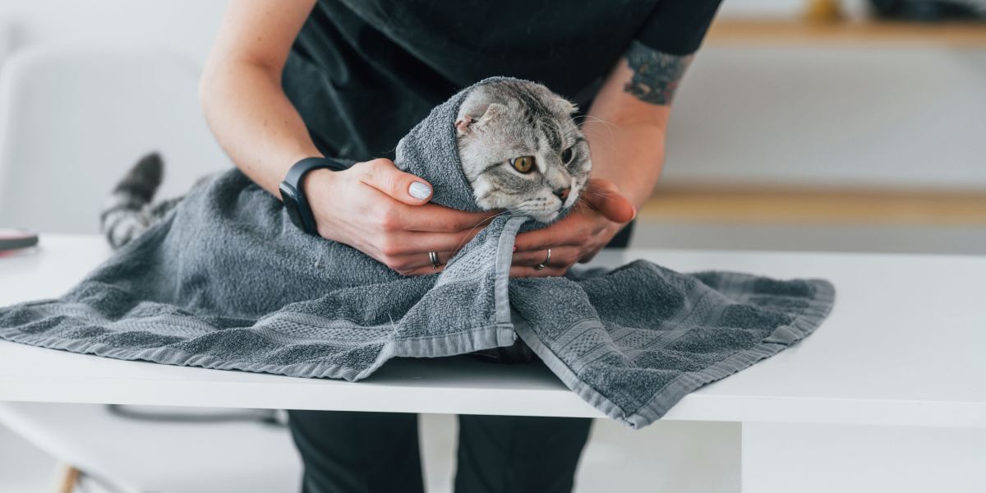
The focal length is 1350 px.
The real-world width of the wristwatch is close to 2.2 centimetres.
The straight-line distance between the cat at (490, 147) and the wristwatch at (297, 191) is 18.8 centimetres.
